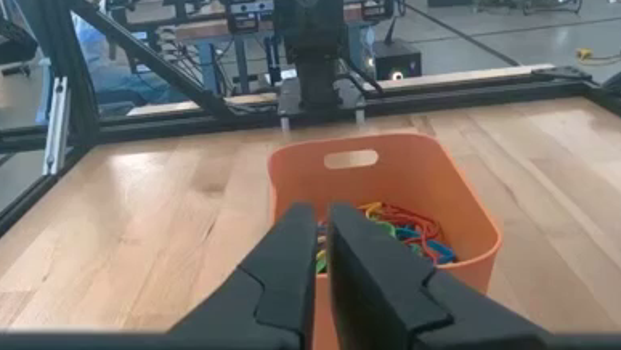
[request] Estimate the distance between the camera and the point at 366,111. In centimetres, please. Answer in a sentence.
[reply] Its depth is about 74.9 cm.
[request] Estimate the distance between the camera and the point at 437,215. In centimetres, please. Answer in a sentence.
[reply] Its depth is about 43.0 cm.
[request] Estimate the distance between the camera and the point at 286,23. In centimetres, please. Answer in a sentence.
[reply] Its depth is about 56.0 cm.
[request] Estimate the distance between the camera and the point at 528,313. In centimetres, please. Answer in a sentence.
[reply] Its depth is about 36.2 cm.
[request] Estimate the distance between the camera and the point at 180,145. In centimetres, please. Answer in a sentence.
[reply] Its depth is about 73.4 cm.
